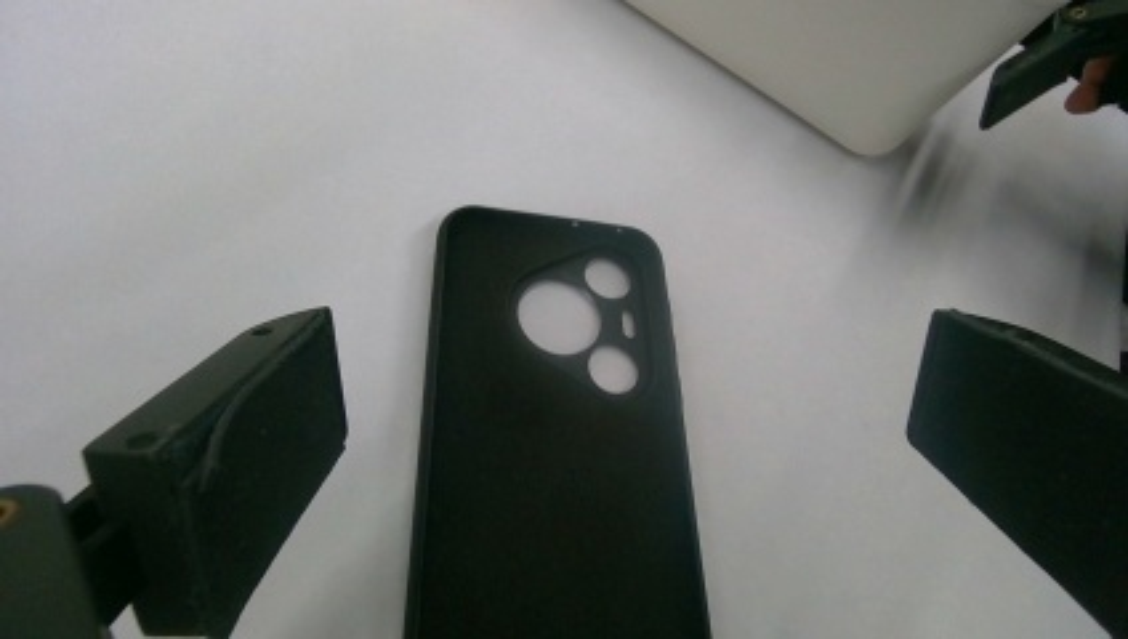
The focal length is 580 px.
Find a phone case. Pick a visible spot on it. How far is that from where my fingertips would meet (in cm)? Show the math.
Where the fingertips would meet: at (615, 330), depth: about 11.2 cm
Phone case: at (557, 555), depth: about 15.7 cm
Ahead = object depth - fingertip depth = 15.7 - 11.2 = 4.5 cm
Right of the fingertips: about -1.2 cm
Down from the fingertips: about 6.2 cm
Distance = sqrt(ahead^2 + right^2 + down^2) = sqrt(4.5^2 + (-1.2)^2 + 6.2^2) = 7.8 cm
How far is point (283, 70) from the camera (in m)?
0.22
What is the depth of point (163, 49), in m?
0.21
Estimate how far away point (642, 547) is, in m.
0.16
